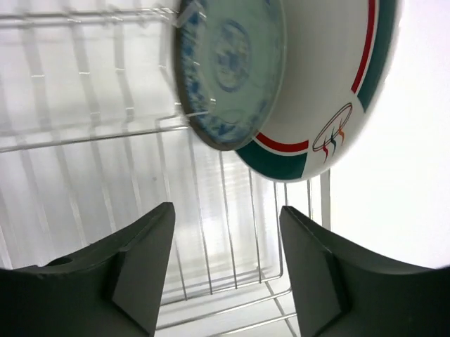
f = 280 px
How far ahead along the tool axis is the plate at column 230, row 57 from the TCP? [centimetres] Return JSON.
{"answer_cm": 12.7}

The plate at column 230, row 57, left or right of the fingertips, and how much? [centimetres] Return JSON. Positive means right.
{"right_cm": 0.4}

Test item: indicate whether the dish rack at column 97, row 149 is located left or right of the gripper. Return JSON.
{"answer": "left"}

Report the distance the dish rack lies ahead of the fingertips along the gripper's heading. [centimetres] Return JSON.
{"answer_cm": 12.3}

